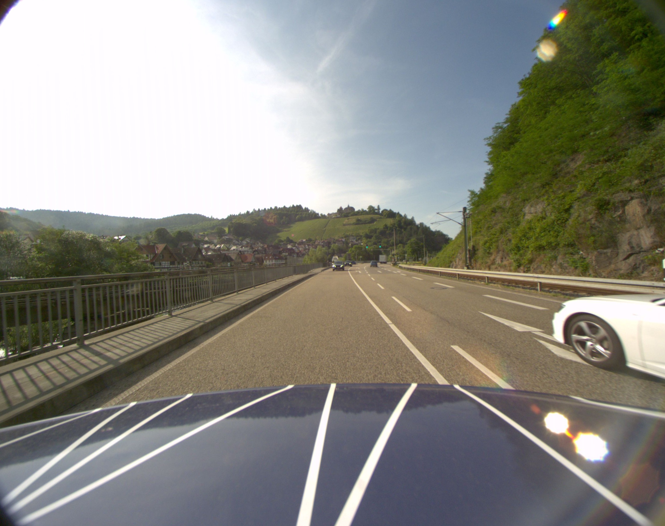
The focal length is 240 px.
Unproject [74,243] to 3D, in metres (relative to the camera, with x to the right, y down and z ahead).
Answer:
(-42.11, -3.16, 39.20)

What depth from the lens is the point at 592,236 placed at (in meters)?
14.0

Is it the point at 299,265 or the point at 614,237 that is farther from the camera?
the point at 299,265

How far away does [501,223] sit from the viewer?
935 inches

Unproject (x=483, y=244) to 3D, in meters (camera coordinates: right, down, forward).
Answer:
(16.10, -1.88, 25.48)

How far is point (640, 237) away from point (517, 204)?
10.8 metres

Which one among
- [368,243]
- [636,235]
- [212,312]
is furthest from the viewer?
[368,243]

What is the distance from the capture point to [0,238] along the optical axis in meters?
32.5

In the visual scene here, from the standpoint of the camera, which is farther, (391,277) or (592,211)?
(391,277)

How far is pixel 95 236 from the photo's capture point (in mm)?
40915

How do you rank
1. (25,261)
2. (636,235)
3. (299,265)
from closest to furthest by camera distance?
(636,235)
(299,265)
(25,261)

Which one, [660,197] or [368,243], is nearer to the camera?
[660,197]

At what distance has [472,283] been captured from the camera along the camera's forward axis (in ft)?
47.0

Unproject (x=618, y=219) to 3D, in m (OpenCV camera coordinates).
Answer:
(15.50, -2.31, 12.92)

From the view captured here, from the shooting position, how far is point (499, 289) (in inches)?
462

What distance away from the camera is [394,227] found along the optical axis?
76.2 metres

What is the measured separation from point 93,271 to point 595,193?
60.1 metres

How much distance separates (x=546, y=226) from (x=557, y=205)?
1.50 m

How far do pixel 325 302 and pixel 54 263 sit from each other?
48.7 meters

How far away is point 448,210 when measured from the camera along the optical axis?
94.9 feet

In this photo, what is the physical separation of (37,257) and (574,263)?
65.0 m

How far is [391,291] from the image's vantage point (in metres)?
11.9

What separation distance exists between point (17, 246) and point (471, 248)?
198ft
